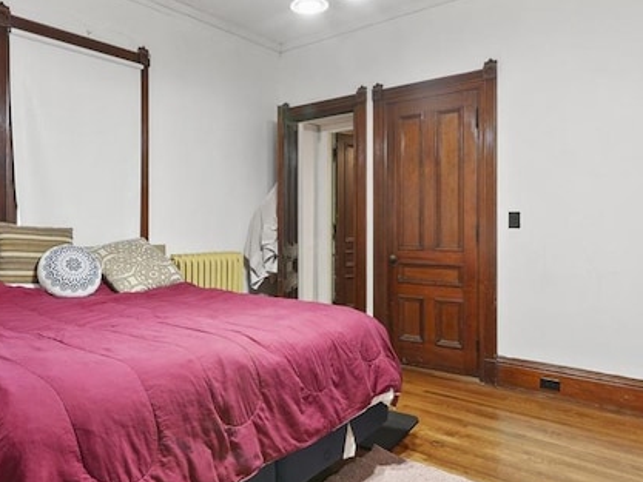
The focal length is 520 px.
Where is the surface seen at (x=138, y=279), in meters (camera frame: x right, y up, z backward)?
(-1.07, -0.22, -2.92)

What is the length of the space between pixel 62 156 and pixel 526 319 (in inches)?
126

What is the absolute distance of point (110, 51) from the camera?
3.36 metres

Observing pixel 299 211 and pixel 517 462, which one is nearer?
pixel 517 462

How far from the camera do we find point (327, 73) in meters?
4.49

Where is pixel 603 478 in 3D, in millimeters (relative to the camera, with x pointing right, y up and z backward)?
(1173, -990, -2348)

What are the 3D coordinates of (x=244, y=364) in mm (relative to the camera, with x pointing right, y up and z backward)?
(-251, -394, -1668)

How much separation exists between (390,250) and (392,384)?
191cm

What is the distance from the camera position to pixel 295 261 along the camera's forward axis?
480cm

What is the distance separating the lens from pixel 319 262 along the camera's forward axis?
16.8ft

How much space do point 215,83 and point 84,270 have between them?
6.94 ft

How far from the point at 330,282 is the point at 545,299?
2.18 m

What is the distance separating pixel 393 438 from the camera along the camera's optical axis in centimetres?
264

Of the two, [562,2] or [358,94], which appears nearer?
[562,2]

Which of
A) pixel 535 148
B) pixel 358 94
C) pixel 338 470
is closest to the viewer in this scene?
pixel 338 470

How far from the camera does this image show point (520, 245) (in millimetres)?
3600

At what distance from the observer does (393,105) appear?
409 cm

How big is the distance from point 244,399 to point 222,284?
261 cm

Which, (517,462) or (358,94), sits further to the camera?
(358,94)

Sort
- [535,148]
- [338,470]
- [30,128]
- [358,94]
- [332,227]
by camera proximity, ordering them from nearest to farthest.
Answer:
1. [338,470]
2. [30,128]
3. [535,148]
4. [358,94]
5. [332,227]

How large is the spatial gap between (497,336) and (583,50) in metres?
1.93

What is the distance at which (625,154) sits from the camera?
3214mm

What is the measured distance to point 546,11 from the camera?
3452 millimetres
